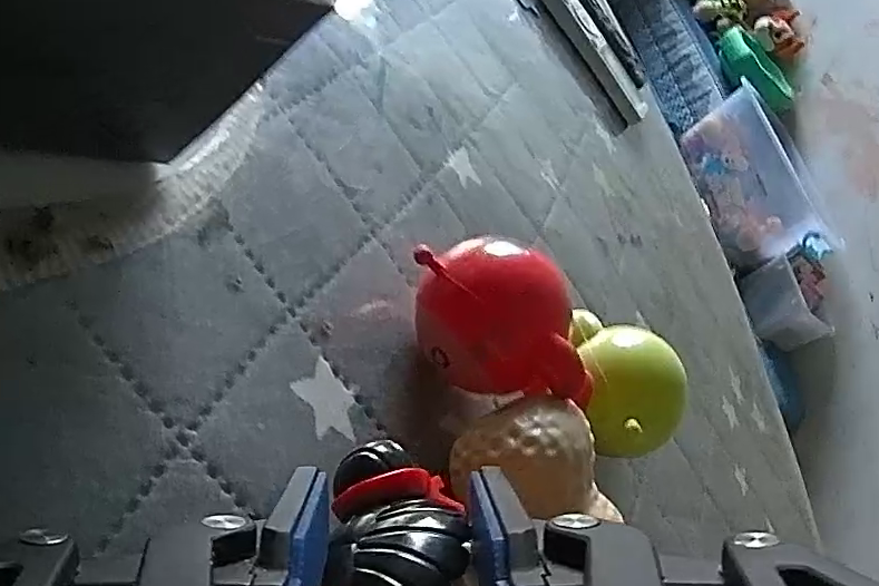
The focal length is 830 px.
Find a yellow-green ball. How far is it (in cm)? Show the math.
Location: (637, 373)
Edge pixels: (629, 327), (642, 454)
Apparent span = sqrt((642 - 629)^2 + (454 - 327)^2) = 128 px
Physical span: about 4.7 cm
Distance = focal length * physical span / apparent span = 830 * 4.7 / 128 = 30.5 cm
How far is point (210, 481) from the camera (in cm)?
18.0
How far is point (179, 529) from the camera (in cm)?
9.8
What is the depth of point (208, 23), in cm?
16.3
